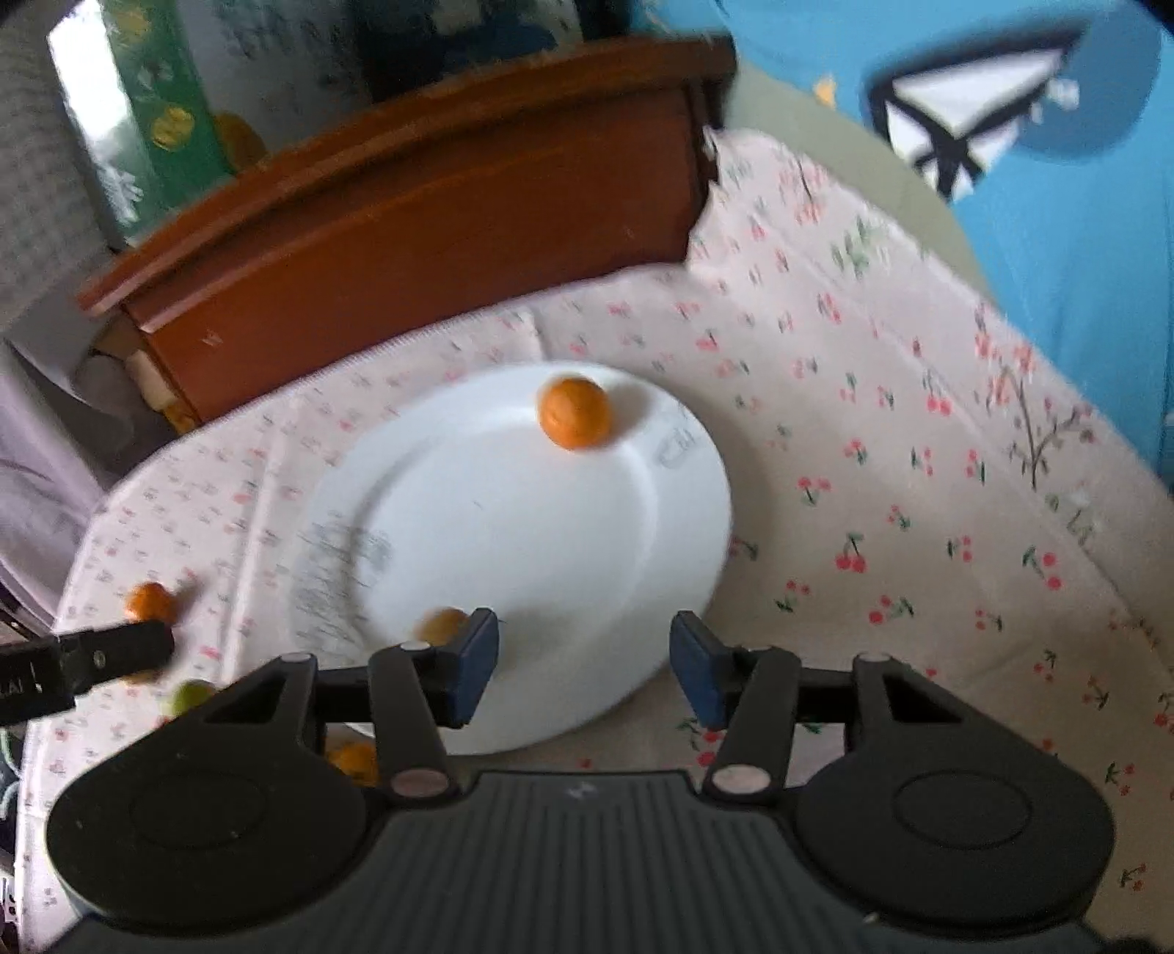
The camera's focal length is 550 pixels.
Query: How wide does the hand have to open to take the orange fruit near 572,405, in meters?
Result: ~0.034 m
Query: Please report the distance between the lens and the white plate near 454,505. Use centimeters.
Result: ~25.5 cm
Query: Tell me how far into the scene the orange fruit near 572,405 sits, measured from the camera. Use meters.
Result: ~0.240 m
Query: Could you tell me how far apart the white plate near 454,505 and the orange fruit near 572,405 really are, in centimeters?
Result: ~7.3 cm
